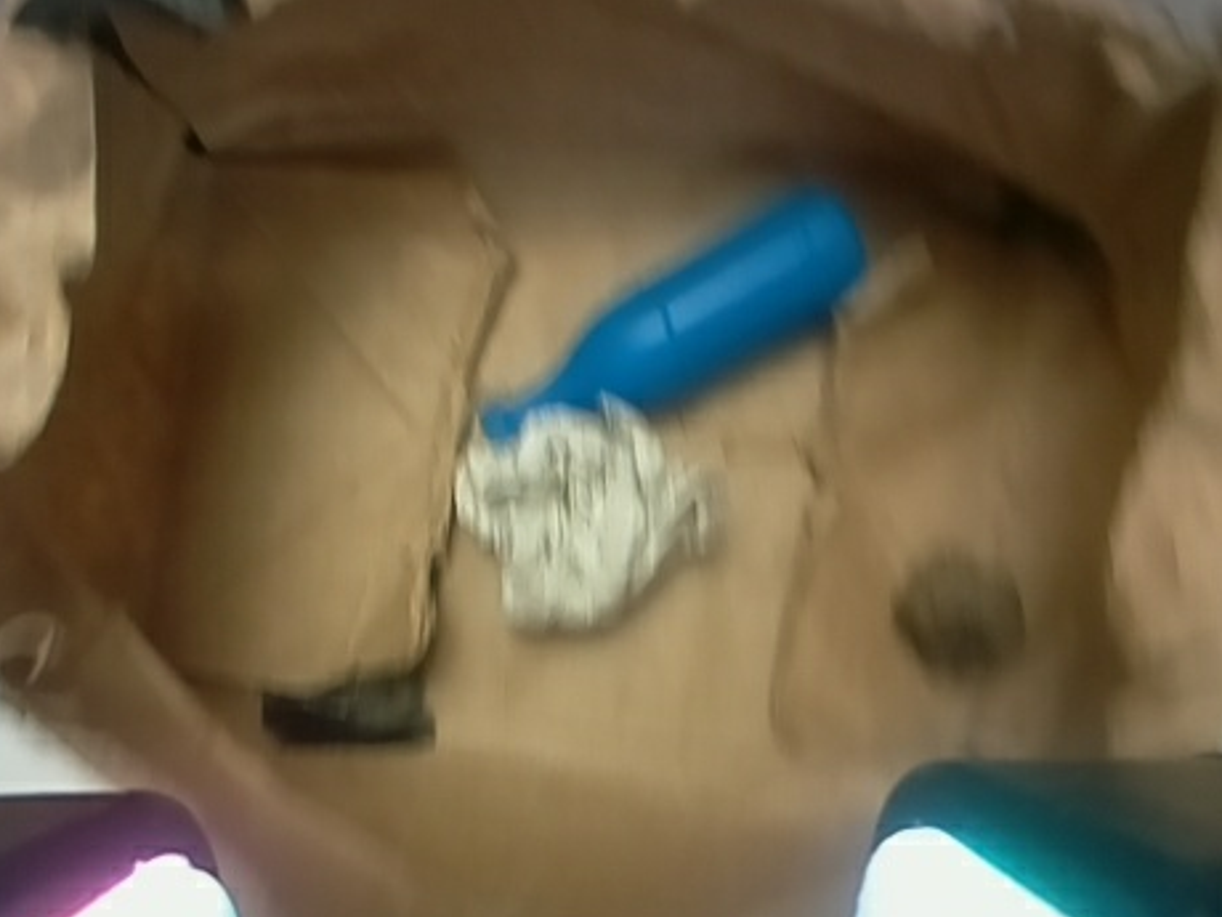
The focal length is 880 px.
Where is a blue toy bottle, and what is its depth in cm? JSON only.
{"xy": [766, 285], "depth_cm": 22.7}
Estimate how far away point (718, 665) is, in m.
0.255
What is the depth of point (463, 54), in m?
0.239
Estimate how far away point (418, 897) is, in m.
0.188
